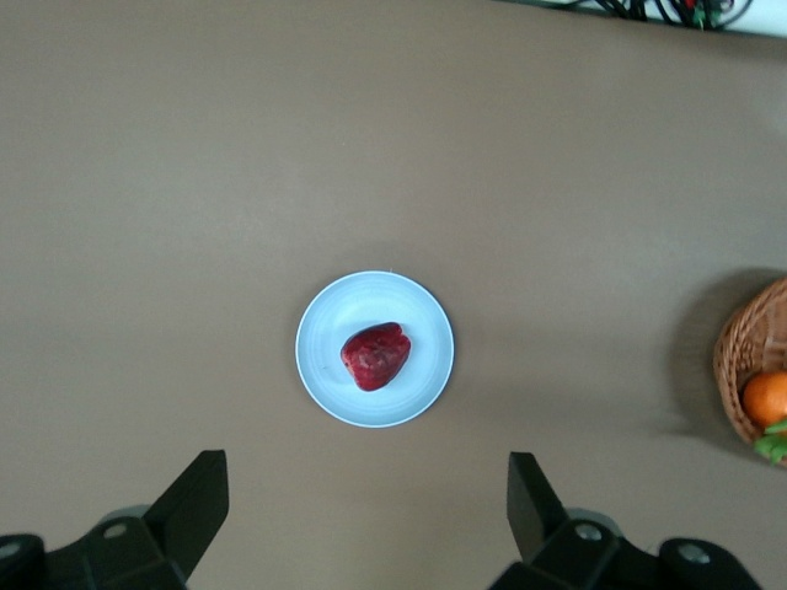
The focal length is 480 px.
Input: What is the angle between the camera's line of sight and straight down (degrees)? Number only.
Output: 3
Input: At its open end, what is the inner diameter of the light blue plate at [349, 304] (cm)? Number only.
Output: 19
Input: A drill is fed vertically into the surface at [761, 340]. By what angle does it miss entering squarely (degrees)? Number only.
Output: 14
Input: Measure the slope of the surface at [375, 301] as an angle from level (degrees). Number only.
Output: 7
